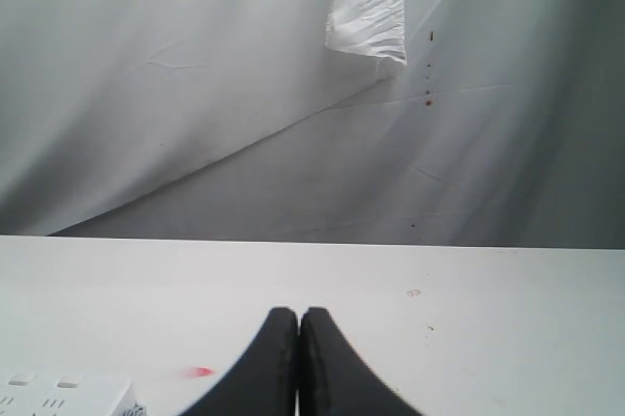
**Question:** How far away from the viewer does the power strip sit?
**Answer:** ~15.2in.

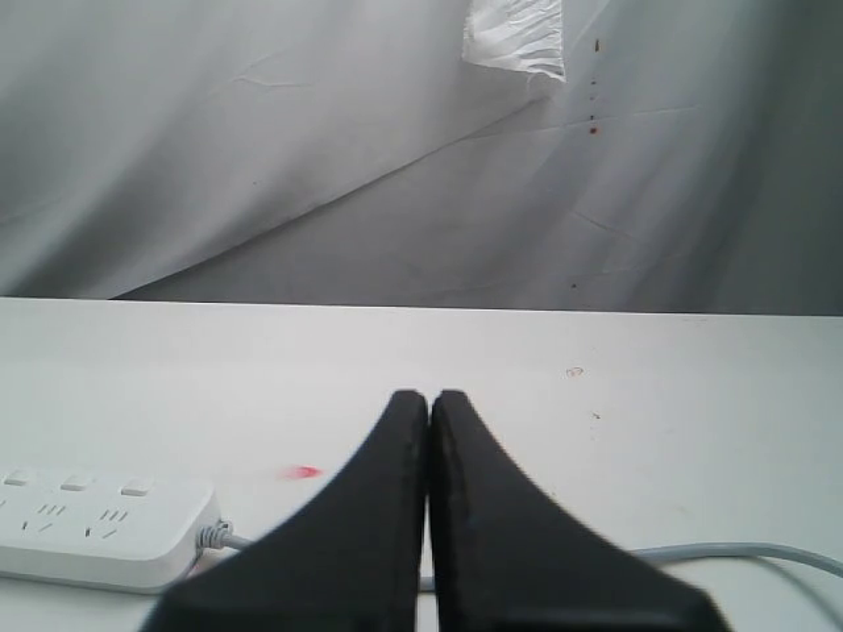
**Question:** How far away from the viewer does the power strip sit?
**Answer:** ~15.0in.

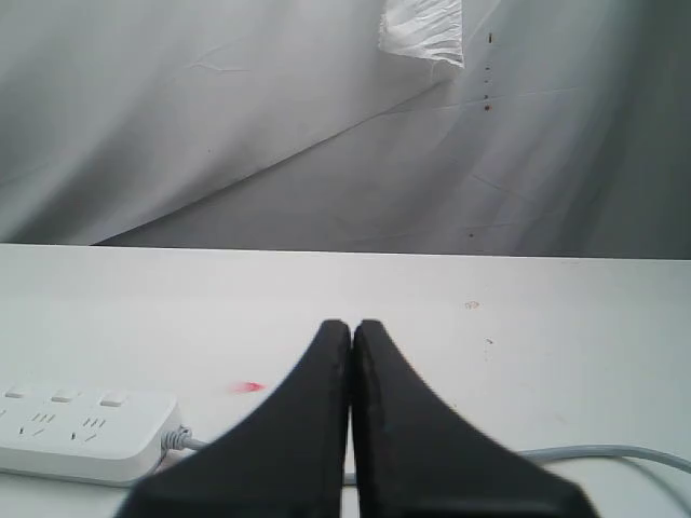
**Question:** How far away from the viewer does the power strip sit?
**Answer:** ~15.0in.

